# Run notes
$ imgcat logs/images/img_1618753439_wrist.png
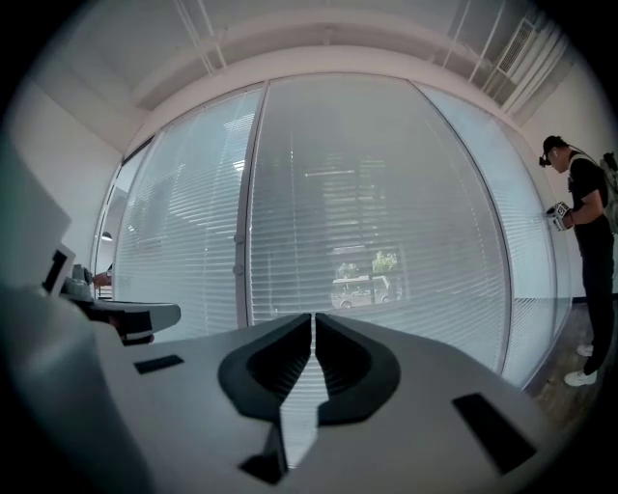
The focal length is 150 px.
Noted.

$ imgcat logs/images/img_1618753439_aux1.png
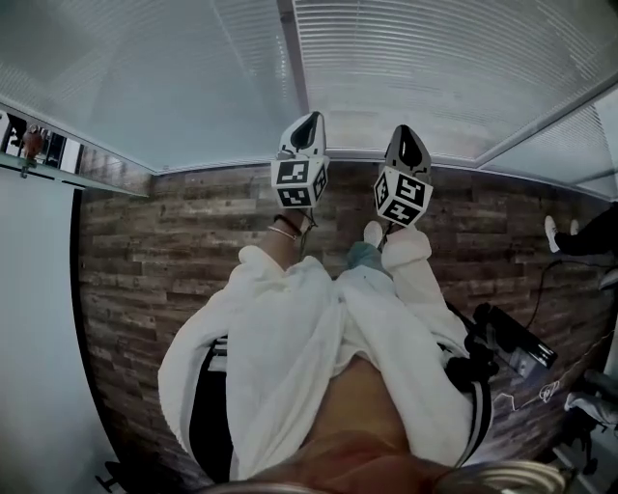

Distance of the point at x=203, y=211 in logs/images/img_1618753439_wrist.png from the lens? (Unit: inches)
10.1 inches

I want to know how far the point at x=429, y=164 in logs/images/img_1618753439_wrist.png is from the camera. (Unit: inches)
9.5 inches

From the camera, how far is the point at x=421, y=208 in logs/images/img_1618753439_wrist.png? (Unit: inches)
8.7 inches

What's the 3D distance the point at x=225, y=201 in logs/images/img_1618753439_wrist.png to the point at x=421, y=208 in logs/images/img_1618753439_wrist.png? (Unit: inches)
14.5 inches

